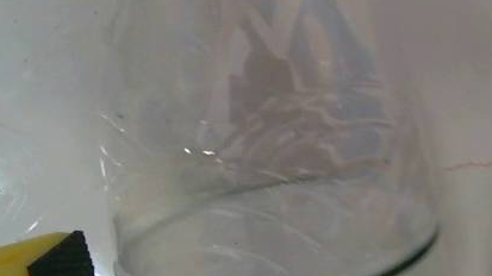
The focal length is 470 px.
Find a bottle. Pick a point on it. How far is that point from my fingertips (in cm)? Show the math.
Where the fingertips would meet: at (307, 254), depth ≈ 9.4 cm
Bottle: at (268, 173), depth ≈ 12.5 cm
Forward = object depth − fingertip depth = 12.5 − 9.4 = 3.1 cm
Right of the fingertips ≈ -1.0 cm
Down from the fingertips ≈ -1.0 cm
Total distance = √(forward² + right² + down²) = √(3.1² + (-1.0)² + (-1.0)²) = 3.4 cm
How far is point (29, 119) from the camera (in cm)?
12.3
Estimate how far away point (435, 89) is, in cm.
13.1
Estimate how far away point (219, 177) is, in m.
0.124
